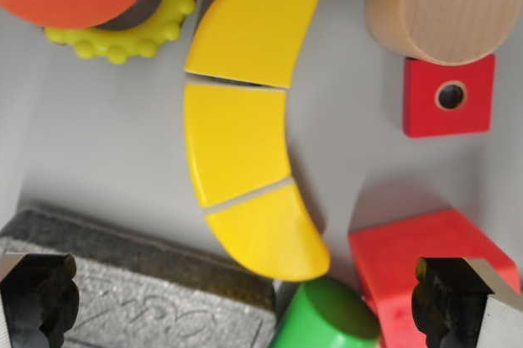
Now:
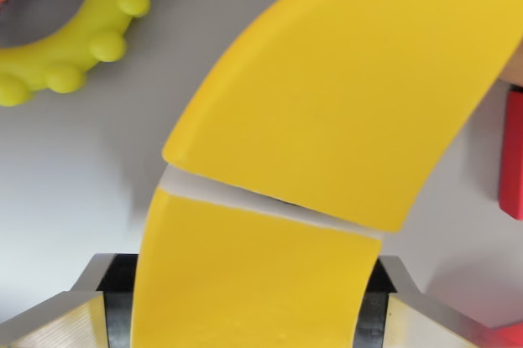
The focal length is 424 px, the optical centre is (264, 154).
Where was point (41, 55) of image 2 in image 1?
[136, 35]
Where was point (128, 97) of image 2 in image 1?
[178, 62]
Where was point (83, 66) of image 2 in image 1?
[157, 42]
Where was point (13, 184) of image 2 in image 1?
[106, 116]
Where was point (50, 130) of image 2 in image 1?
[131, 82]
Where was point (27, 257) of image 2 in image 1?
[112, 164]
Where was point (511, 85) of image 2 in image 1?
[406, 56]
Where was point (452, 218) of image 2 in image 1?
[375, 140]
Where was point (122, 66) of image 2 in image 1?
[175, 44]
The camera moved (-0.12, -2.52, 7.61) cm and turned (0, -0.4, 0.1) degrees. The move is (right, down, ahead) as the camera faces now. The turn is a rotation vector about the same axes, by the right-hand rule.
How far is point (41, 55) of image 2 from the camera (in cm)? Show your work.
In image 1: (136, 35)
Lens distortion: small
Without the rotation = (136, 35) rotated by (0, 0.4, -0.1) degrees = (139, 35)
Disparity in x = 139 - 41 = 98 px
Pixels from centre = 139 - 264 = -125 px
Depth = (focal length × move right - pixels from centre × move ahead) / disparity = (424 × (-0.12) - (-125) × 7.61) / 98 = (-50.88 - (-951.25)) / 98 = 900.37 / 98 = 9.2 cm
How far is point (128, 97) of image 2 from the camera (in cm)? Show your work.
In image 1: (178, 62)
Lens distortion: small
Without the rotation = (178, 62) rotated by (0, 0.4, -0.1) degrees = (181, 62)
Disparity in x = 181 - 128 = 53 px
Pixels from centre = 181 - 264 = -83 px
Depth = (focal length × move right - pixels from centre × move ahead) / disparity = (424 × (-0.12) - (-83) × 7.61) / 53 = (-50.88 - (-631.63)) / 53 = 580.75 / 53 = 11.0 cm
